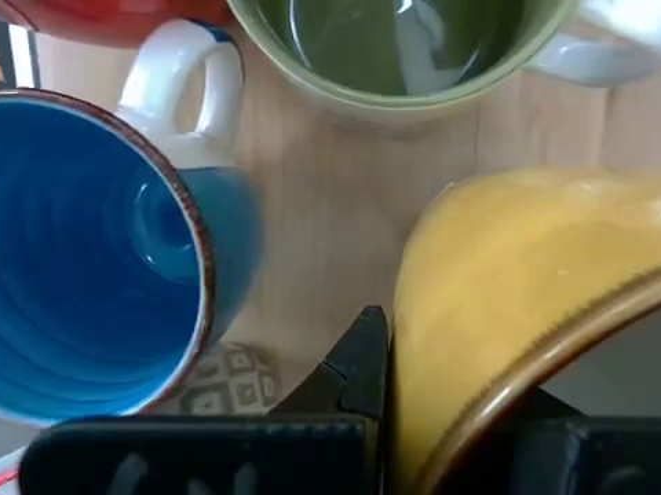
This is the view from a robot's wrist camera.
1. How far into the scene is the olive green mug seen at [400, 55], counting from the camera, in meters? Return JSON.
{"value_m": 0.191}
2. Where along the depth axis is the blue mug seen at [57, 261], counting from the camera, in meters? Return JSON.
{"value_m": 0.159}
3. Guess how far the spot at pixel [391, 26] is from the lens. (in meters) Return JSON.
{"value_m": 0.190}
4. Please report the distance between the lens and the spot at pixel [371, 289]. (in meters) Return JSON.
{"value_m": 0.212}
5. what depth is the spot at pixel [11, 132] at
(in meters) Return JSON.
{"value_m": 0.124}
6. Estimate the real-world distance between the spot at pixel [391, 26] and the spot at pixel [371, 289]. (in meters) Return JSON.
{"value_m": 0.117}
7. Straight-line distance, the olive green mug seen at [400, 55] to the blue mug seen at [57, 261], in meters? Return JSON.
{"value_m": 0.155}
